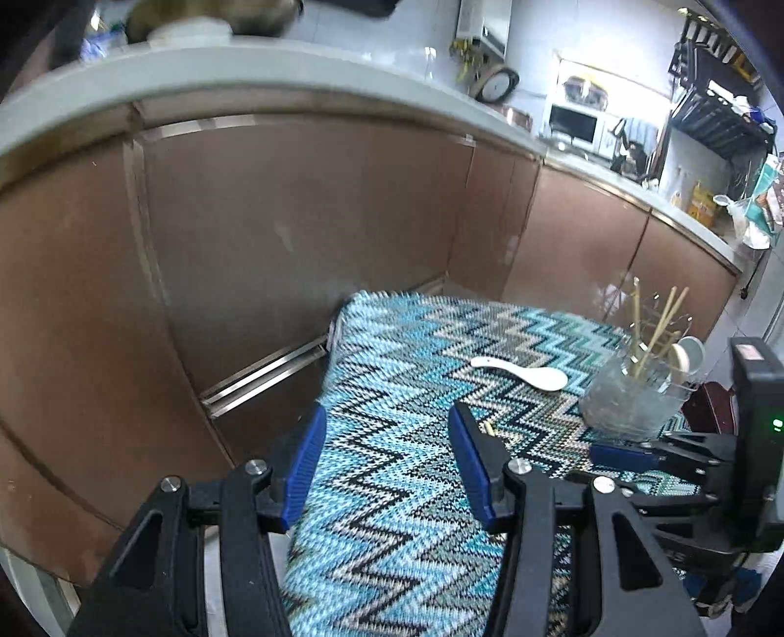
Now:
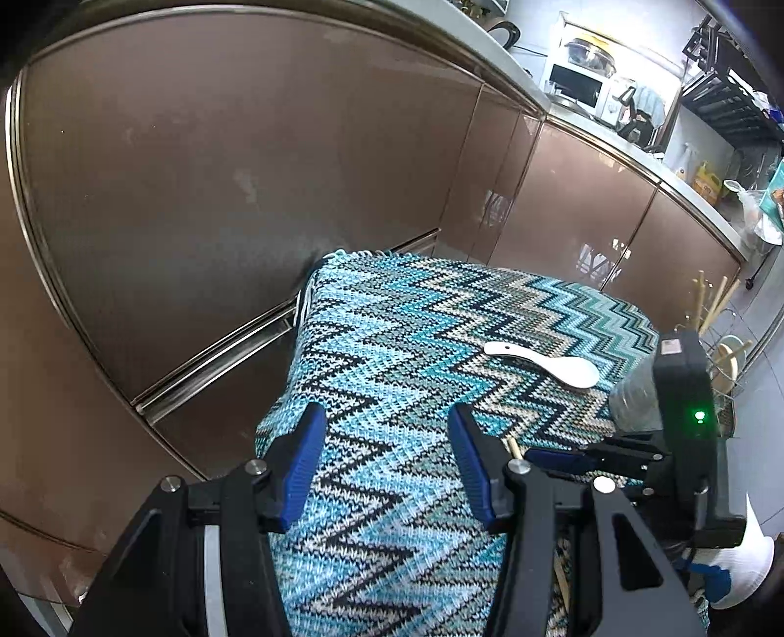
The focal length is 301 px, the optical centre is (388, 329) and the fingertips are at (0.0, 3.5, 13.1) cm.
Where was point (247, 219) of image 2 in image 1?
[286, 265]
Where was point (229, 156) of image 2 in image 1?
[268, 219]
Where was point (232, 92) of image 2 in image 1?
[267, 176]
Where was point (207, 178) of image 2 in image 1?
[252, 235]
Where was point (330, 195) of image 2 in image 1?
[354, 249]
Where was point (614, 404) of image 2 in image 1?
[582, 404]
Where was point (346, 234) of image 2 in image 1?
[367, 279]
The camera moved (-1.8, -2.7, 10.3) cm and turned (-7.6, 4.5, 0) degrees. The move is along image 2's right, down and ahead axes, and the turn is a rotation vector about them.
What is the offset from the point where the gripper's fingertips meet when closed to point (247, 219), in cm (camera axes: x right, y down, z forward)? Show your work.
Same point in image 1: (286, 265)
Lens distortion: too large to triangulate
Estimated depth: about 22.2 cm
Right of the camera: about -11.9 cm
Down from the camera: about -9.3 cm
Offset = (right, down, depth) - fingertips = (-11.9, -9.3, 22.2) - (0.0, 3.5, 13.1) = (-11.9, -12.8, 9.1) cm
If I closed now, would that point be between the fingertips? no
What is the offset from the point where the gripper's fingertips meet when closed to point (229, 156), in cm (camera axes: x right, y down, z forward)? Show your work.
Same point in image 1: (268, 219)
Lens distortion: too large to triangulate
Estimated depth: about 17.1 cm
Right of the camera: about -11.6 cm
Down from the camera: about -12.7 cm
Offset = (right, down, depth) - fingertips = (-11.6, -12.7, 17.1) - (0.0, 3.5, 13.1) = (-11.6, -16.2, 4.0) cm
If I closed now, would that point be between the fingertips? no
